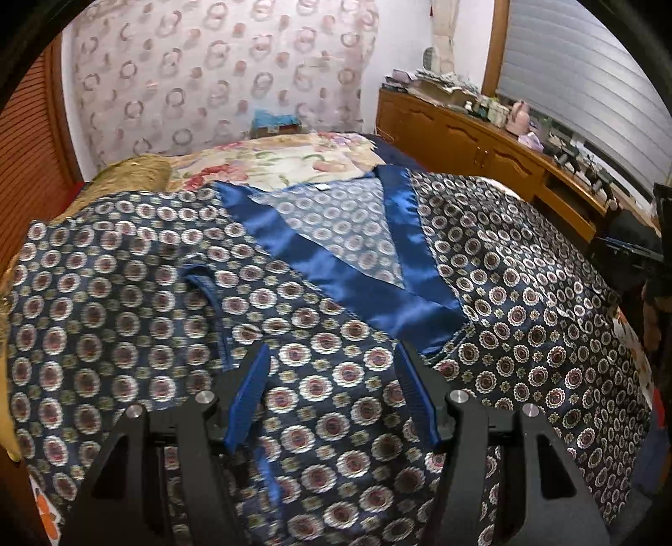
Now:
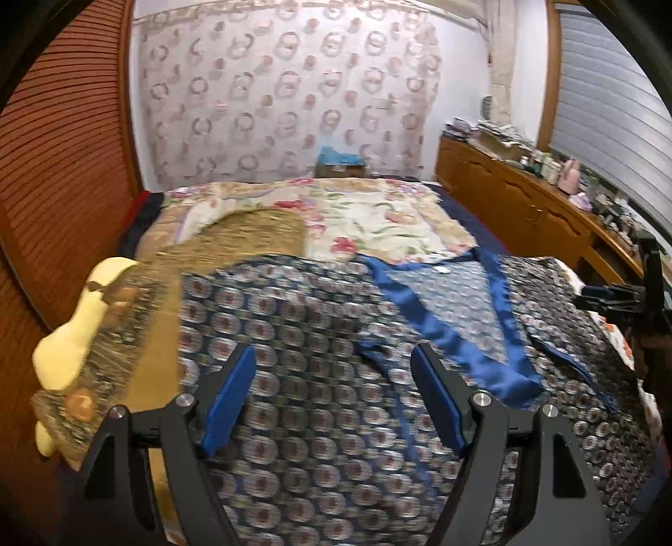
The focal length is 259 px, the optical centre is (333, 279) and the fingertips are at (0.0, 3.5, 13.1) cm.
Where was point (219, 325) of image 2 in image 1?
[46, 260]
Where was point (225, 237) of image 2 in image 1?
[95, 193]
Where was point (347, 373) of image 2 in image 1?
[169, 303]
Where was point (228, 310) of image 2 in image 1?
[56, 247]
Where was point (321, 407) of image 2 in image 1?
[128, 340]
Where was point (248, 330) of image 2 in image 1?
[66, 262]
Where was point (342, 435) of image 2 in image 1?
[153, 376]
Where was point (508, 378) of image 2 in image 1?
[402, 303]
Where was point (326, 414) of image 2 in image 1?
[134, 349]
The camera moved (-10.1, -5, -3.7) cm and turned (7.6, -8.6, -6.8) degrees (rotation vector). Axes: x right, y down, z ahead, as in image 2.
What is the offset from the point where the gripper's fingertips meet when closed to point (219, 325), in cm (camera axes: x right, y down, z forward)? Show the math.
Same point in image 1: (46, 260)
Lens distortion: too large to triangulate
Depth ≈ 15.3 cm
Right of the camera ≈ -7.3 cm
Down from the camera ≈ 3.0 cm
From the fingertips = (right, down, depth) − fingertips = (-7.3, 3.0, 15.3) − (0.0, 3.5, 13.1) = (-7.3, -0.5, 2.2) cm
If I closed now, would that point be between the fingertips? no
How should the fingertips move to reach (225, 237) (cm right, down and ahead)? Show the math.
Same point in image 1: (95, 193)
Lens distortion: too large to triangulate
Depth ≈ 25.4 cm
Right of the camera ≈ -11.4 cm
Down from the camera ≈ -4.4 cm
From the fingertips = (right, down, depth) − fingertips = (-11.4, -4.4, 25.4) − (0.0, 3.5, 13.1) = (-11.4, -7.9, 12.3) cm
If I closed now, would that point be between the fingertips? no
